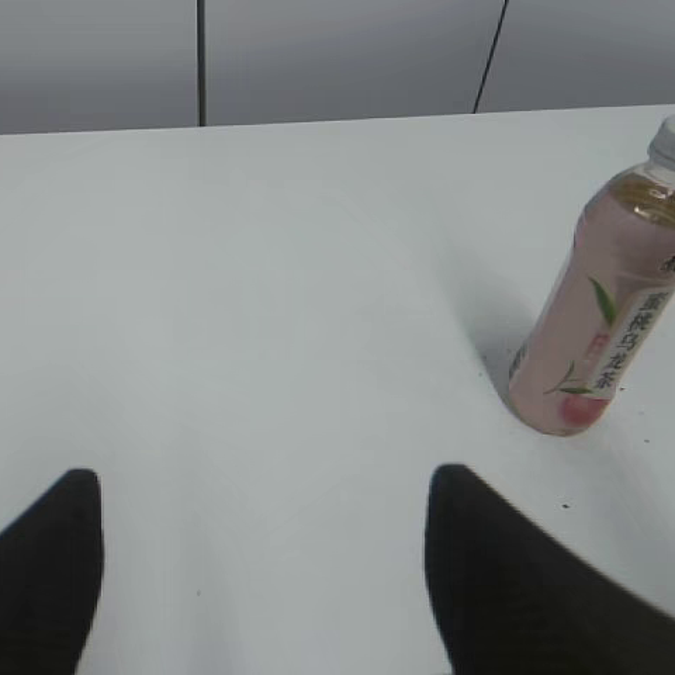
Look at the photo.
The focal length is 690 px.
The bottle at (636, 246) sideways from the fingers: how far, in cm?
right by 19.6 cm

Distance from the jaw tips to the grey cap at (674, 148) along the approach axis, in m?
0.251 m

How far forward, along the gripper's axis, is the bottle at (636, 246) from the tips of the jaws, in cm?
25.2 cm

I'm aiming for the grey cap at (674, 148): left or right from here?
right

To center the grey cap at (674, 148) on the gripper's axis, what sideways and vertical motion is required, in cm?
right by 20.4 cm, up by 2.9 cm

